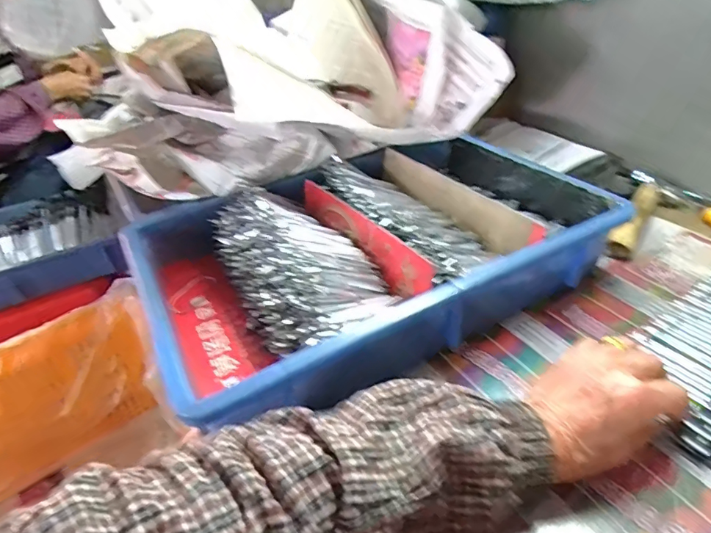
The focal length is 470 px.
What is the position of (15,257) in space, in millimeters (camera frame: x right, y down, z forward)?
(-570, -15, 791)

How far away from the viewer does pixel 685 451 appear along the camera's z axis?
1.051 ft

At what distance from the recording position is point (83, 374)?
2.393ft

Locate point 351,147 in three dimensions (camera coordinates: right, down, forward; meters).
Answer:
(-0.005, -0.145, 0.576)

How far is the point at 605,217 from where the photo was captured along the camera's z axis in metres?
0.420

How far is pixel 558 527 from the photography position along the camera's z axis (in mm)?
291

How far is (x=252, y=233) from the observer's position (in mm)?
464

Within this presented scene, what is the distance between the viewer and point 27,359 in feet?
2.207

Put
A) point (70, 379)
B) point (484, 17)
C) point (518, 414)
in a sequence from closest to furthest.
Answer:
1. point (518, 414)
2. point (484, 17)
3. point (70, 379)

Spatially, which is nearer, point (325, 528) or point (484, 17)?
point (325, 528)

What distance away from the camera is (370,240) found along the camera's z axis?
1.513ft

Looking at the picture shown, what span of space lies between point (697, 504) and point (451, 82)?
0.445 m

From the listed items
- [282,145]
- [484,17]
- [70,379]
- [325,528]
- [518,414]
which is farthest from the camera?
[70,379]

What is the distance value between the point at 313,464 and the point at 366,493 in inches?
1.21

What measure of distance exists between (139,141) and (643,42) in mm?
652

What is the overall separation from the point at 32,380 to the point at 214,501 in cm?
61.7

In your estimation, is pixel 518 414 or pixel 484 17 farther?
pixel 484 17

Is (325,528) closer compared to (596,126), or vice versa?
(325,528)

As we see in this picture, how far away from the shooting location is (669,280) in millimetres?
462

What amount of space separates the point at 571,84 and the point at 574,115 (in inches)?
1.79

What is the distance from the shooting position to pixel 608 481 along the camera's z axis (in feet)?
1.022

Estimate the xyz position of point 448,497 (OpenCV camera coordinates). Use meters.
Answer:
(0.053, 0.131, 0.268)

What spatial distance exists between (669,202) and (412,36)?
357mm
